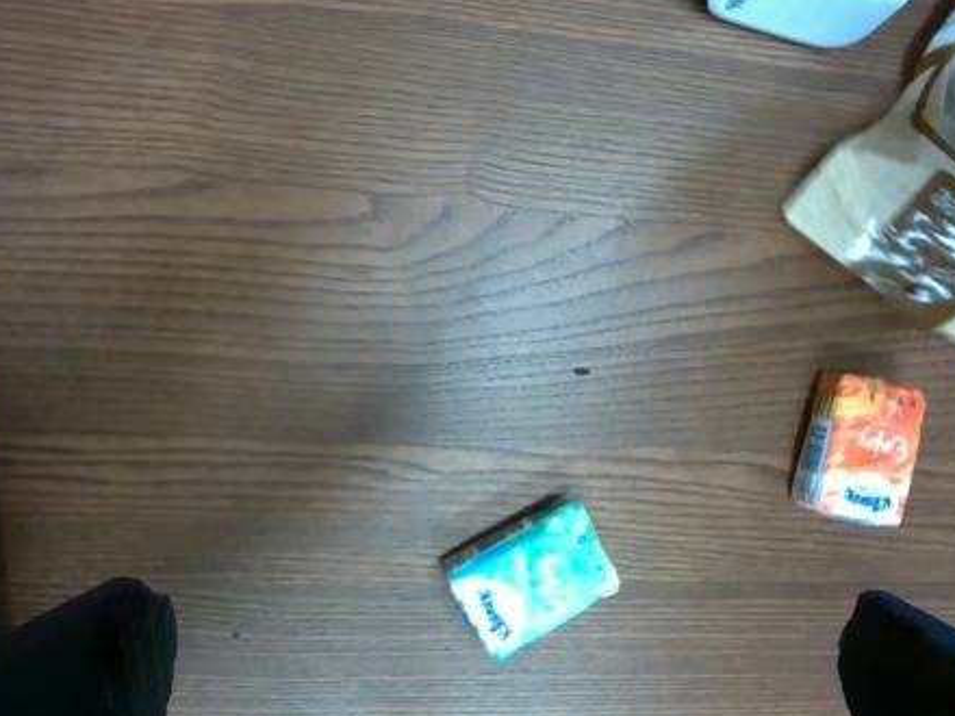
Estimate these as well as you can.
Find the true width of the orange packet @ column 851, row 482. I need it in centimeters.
5.6
